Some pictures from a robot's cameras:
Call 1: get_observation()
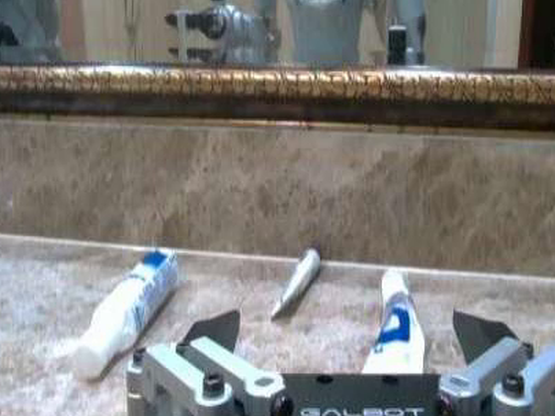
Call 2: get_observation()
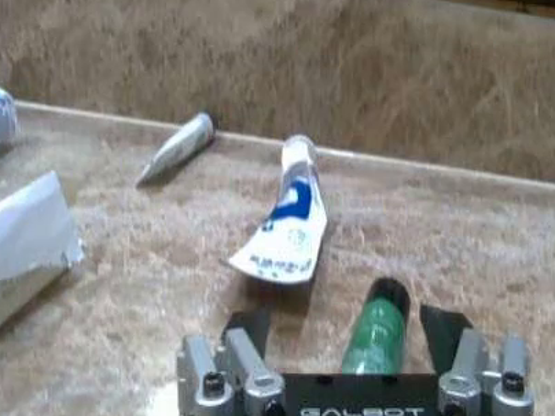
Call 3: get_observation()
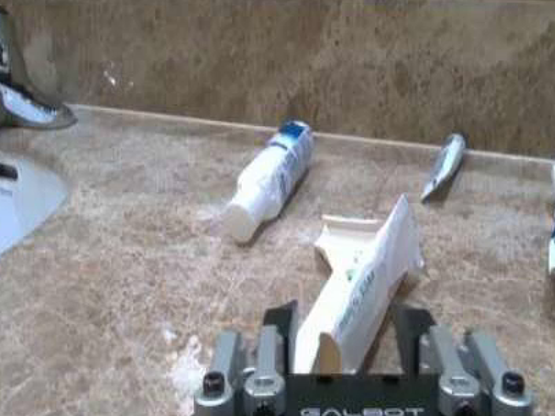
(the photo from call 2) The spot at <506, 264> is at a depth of 31cm.
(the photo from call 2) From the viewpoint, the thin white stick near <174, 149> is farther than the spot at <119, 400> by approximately 17cm.
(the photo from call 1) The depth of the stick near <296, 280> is 47cm.
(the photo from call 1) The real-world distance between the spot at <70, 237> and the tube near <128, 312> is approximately 27cm.
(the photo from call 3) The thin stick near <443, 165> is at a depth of 40cm.
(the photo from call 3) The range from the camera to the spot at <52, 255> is 36cm.
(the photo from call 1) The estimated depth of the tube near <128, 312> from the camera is 41cm.
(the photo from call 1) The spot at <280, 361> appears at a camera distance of 40cm.
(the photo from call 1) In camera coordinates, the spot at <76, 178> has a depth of 62cm.
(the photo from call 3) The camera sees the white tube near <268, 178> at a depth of 36cm.
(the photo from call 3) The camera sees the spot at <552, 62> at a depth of 41cm.
